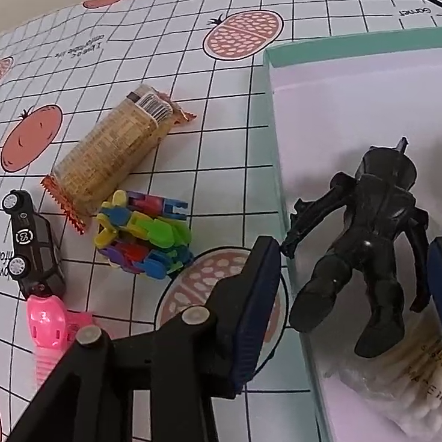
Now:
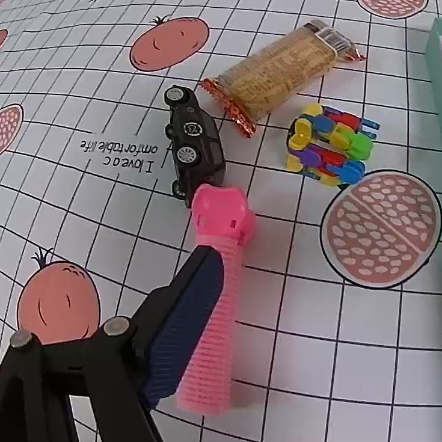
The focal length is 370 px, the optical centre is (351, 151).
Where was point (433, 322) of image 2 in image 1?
[284, 425]
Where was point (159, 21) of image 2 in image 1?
[25, 114]
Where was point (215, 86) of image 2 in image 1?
[53, 183]
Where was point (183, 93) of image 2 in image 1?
[17, 199]
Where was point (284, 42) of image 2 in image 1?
[107, 121]
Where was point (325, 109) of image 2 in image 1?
[130, 196]
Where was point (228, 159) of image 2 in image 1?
[71, 259]
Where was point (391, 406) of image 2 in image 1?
out of view
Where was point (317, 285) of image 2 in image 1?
hidden
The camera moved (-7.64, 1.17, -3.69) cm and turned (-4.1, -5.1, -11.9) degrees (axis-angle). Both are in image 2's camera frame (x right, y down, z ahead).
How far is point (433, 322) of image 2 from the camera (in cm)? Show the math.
Same point in image 1: (284, 425)
Lens distortion: too large to triangulate
Depth: about 16.6 cm
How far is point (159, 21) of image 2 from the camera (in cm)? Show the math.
Same point in image 1: (25, 114)
Lens distortion: too large to triangulate
Depth: about 27.9 cm
